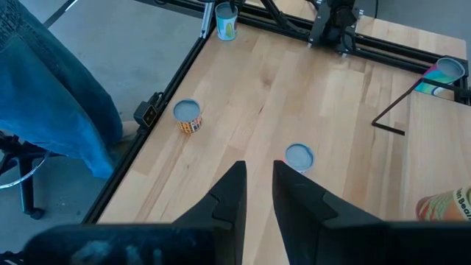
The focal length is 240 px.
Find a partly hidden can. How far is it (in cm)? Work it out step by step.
Pixel: (187, 110)
Edge pixels: (181, 100), (196, 130)
Apparent span = √((196 − 181)² + (130 − 100)²) = 34 px
True span ≈ 8.2 cm
Distance from the camera = focal length × true span ÷ apparent span = 240 × 8.2 ÷ 34 = 57.9 cm
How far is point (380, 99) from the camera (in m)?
0.641
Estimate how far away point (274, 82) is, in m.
0.666
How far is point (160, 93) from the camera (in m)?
0.625
